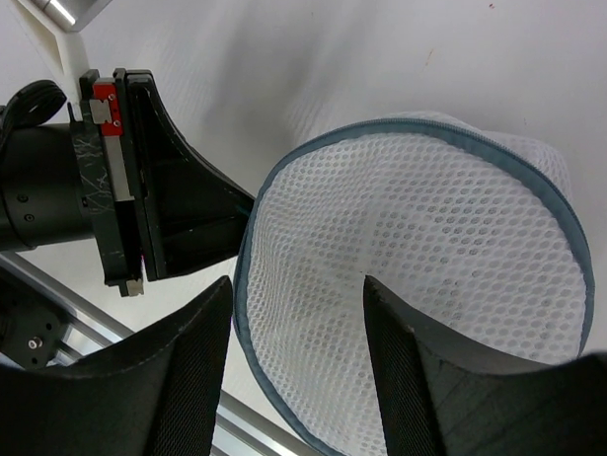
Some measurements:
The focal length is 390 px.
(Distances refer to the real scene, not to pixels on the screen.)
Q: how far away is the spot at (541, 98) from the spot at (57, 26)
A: Approximately 26.0 cm.
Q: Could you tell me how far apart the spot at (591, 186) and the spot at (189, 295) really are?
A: I get 29.8 cm.
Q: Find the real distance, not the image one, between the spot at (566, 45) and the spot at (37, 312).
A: About 44.9 cm.
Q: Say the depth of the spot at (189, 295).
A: The spot at (189, 295) sits about 31.7 cm away.
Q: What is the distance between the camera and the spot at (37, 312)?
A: Around 33.6 cm.
